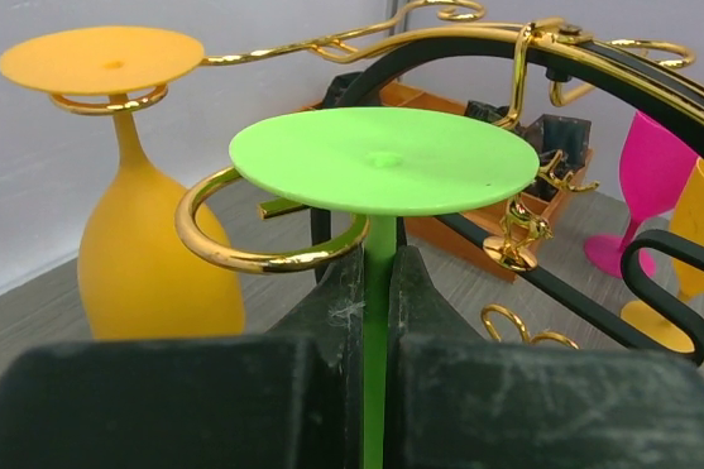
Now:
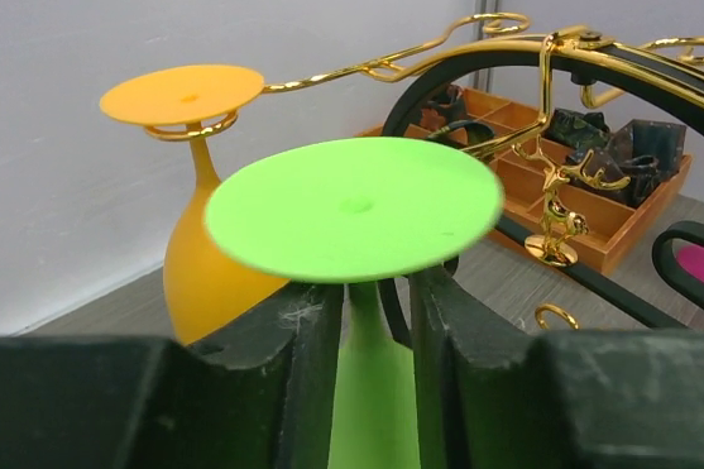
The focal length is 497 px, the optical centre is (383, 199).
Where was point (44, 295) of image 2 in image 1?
out of view
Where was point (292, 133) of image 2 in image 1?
[197, 119]
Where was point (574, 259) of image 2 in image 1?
[534, 264]
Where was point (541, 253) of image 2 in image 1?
[499, 256]
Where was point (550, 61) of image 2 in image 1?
[526, 53]
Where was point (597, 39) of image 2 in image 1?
[576, 34]
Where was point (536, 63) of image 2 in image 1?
[510, 55]
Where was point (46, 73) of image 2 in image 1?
out of view
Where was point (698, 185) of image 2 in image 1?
[596, 177]
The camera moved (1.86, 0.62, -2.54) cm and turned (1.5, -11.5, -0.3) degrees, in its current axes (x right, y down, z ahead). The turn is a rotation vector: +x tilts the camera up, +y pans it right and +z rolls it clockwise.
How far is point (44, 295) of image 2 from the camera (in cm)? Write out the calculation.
Same point in image 1: out of view, so can't triangulate
Depth by eye ≈ 46.5 cm
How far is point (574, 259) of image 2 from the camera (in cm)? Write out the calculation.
Same point in image 1: (534, 264)
Lens distortion: small
Corrected for the turn = (534, 264) rotated by (-1.5, 11.5, 0.3) degrees = (652, 285)
Disparity in x = 652 − 574 = 78 px
Pixels from centre = 652 − 383 = 269 px
Depth = (focal length × move right − pixels from centre × move ahead) / disparity = (497 × 1.86 − 269 × (-2.54)) / 78 = (924.42 − (-683.26)) / 78 = 1607.68 / 78 = 20.6 cm
